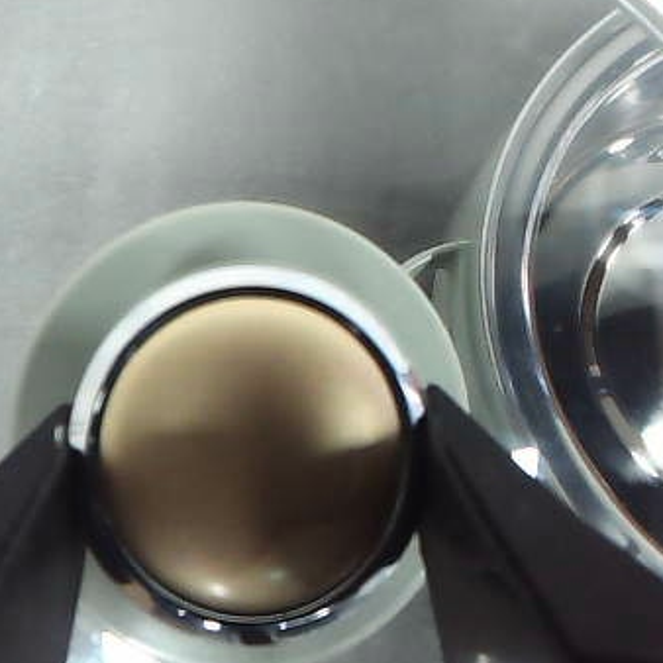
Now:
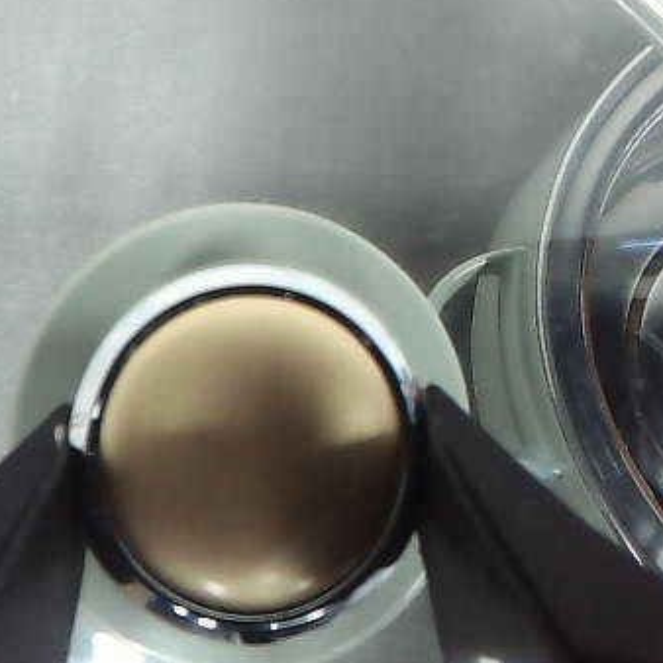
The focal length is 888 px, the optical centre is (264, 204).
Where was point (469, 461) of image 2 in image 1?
on the gripper
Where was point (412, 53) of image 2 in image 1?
[365, 52]
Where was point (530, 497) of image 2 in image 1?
on the gripper
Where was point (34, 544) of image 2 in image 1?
on the gripper
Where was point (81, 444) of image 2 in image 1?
on the gripper
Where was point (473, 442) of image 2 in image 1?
on the gripper
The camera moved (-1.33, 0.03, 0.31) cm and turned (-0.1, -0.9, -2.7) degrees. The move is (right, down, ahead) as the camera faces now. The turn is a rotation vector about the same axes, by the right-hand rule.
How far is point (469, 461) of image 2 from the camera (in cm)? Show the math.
Same point in image 1: it moves with the camera, so can't triangulate
Depth ≈ 10.3 cm
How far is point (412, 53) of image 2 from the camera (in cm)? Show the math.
Same point in image 1: (365, 52)
Lens distortion: small
With the camera's turn undone = (365, 52) rotated by (0.1, 0.9, 2.7) degrees = (386, 55)
Shift in x = 386 − 412 = -26 px
Pixels from centre = 386 − 264 = 122 px
Depth = (focal length × move right − pixels from centre × move ahead) ÷ shift = (888 × (-1.33) − 122 × 0.31) ÷ (-26) = (-1181.04 − 37.82) ÷ (-26) = -1218.86 ÷ (-26) = 46.9 cm
